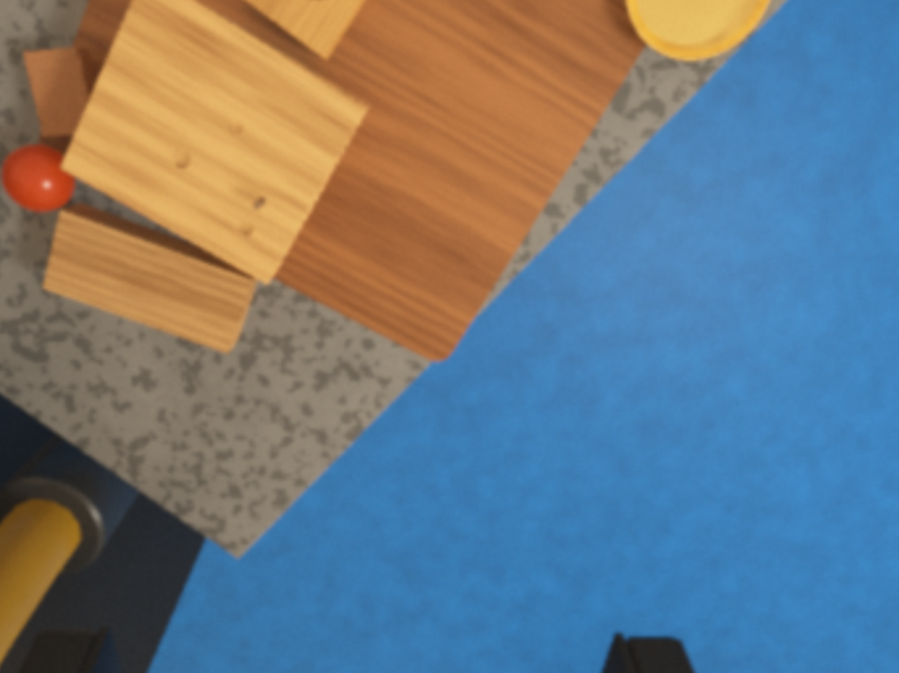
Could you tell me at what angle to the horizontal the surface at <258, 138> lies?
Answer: 0 deg
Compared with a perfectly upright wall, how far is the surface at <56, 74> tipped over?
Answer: 90 deg
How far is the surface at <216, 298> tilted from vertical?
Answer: 90 deg
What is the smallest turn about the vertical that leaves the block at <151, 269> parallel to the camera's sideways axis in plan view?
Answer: 23 deg
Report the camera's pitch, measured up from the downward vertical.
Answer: 21 deg
